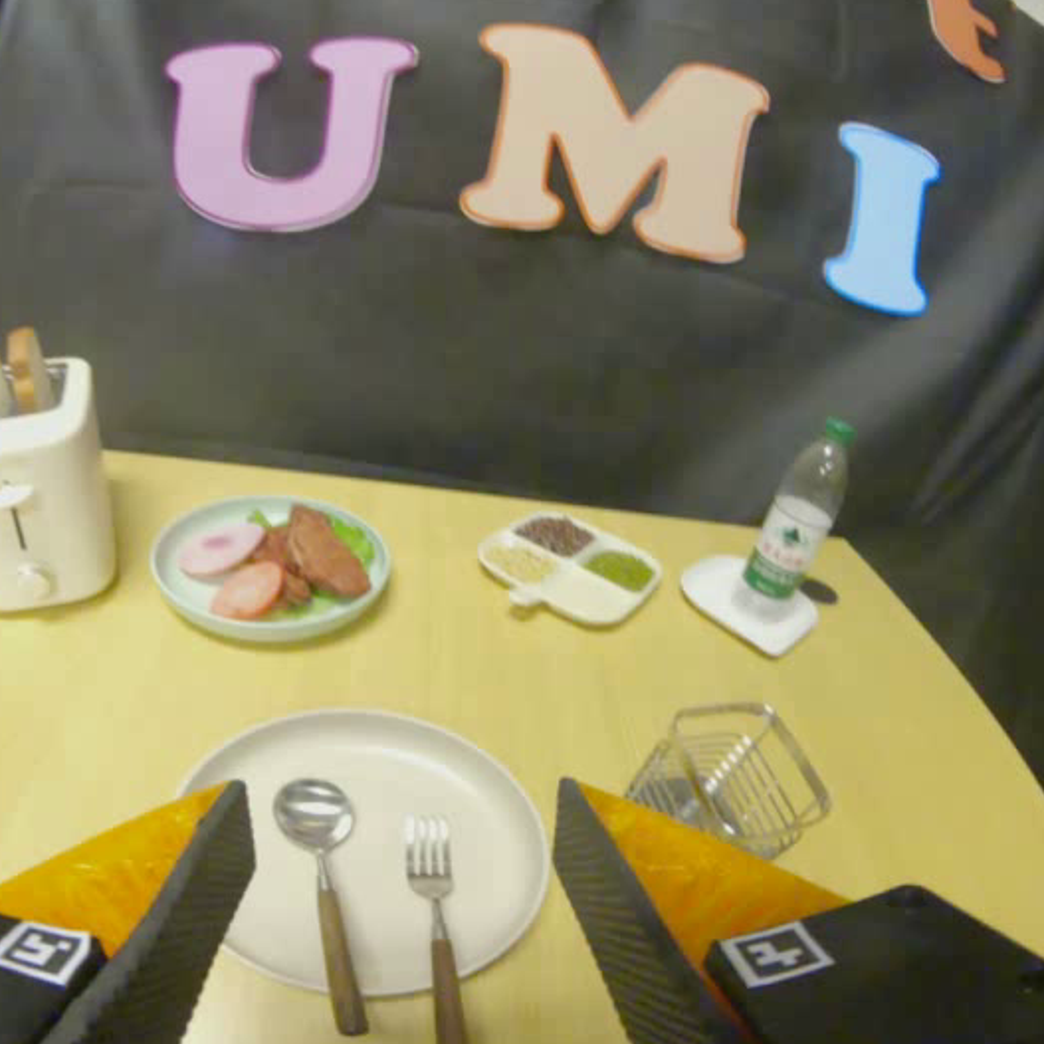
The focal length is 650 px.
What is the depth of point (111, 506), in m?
0.683
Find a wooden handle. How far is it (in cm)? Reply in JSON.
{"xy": [444, 959], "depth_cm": 25.3}
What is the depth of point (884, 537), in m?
0.855
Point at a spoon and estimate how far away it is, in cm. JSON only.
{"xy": [312, 811], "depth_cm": 34.8}
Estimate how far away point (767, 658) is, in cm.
54.9
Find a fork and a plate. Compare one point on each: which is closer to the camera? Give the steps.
Fork: pixel (426, 831), depth ≈ 34.5 cm
Plate: pixel (189, 593), depth ≈ 54.1 cm
Compare the depths: 34.5 < 54.1
Closer: fork
